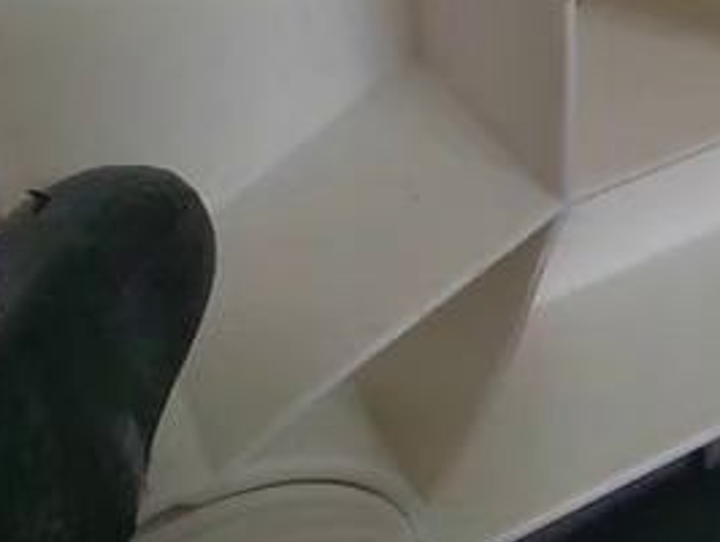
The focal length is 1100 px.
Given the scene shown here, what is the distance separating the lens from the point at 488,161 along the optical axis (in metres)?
0.143

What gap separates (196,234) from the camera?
0.323ft

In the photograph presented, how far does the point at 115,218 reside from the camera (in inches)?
3.46

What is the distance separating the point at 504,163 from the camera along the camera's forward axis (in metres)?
0.142

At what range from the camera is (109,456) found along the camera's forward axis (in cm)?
8.2

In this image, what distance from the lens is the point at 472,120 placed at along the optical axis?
145 millimetres

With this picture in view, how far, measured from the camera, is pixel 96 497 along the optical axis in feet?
0.262

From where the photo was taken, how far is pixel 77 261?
3.21 inches

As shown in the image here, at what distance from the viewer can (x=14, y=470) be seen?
70 millimetres
